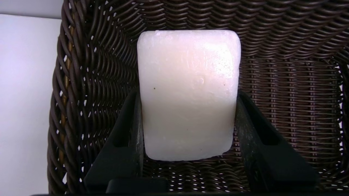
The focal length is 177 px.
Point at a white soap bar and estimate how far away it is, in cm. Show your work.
Pixel: (188, 95)
Endpoints: (189, 30), (189, 160)
Size in the image = 160 - 30 = 130 px
True size: about 8.7 cm
Distance = focal length * true size / size in the image = 177 * 8.7 / 130 = 11.8 cm
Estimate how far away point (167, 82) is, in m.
0.110
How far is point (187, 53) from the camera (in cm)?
10.7
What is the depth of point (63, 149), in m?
0.108
